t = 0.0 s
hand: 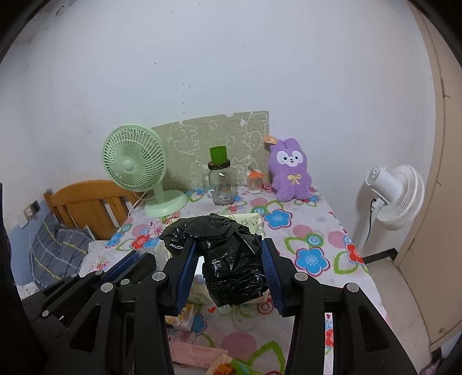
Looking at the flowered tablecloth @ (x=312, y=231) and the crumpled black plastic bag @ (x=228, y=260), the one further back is the flowered tablecloth.
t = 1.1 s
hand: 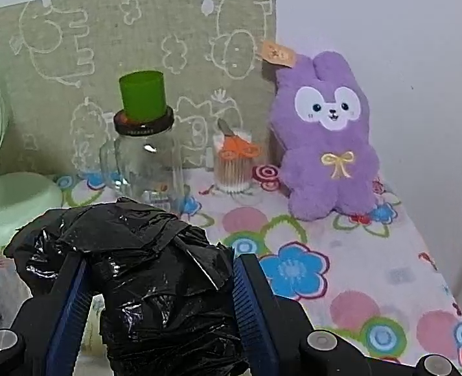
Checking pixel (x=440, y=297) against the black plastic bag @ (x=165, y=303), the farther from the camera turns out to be pixel (x=440, y=297).
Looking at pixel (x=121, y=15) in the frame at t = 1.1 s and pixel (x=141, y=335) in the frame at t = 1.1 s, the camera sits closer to pixel (x=141, y=335) in the frame at t = 1.1 s.
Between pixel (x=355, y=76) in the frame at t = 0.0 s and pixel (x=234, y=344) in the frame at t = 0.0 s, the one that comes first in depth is pixel (x=234, y=344) in the frame at t = 0.0 s.
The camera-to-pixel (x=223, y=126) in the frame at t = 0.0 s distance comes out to 60.2 centimetres.
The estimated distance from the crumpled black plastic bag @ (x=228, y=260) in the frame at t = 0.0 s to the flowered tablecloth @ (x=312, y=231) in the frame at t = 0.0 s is 38.3 centimetres.
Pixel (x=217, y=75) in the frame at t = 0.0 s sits 50.9 centimetres from the camera.
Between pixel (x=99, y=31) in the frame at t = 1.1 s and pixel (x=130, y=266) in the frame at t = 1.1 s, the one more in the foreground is pixel (x=130, y=266) in the frame at t = 1.1 s.
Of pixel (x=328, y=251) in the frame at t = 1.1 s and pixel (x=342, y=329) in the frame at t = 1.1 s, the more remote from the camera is pixel (x=328, y=251) in the frame at t = 1.1 s.
